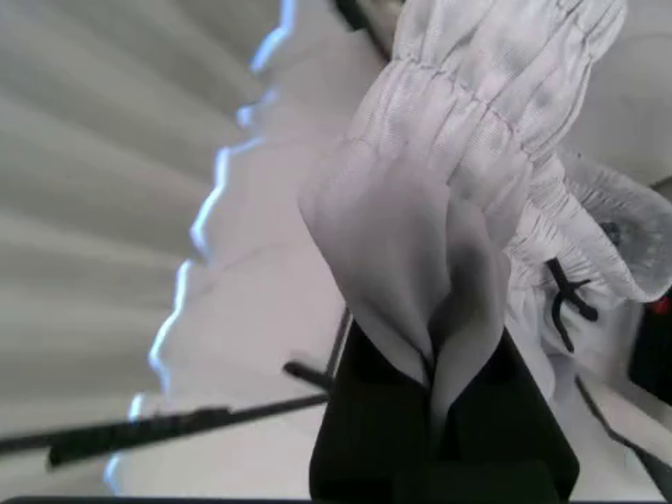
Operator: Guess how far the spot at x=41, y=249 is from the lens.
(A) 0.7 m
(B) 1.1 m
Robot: B
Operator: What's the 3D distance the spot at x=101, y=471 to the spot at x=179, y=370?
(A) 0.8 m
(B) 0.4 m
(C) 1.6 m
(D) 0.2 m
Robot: B
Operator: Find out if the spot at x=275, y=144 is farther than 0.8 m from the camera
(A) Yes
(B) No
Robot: A
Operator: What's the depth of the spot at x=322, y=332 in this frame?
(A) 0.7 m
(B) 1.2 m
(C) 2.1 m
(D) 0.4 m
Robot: B
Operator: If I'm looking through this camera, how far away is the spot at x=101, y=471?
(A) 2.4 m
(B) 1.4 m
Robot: B
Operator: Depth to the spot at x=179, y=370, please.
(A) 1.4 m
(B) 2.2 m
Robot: A
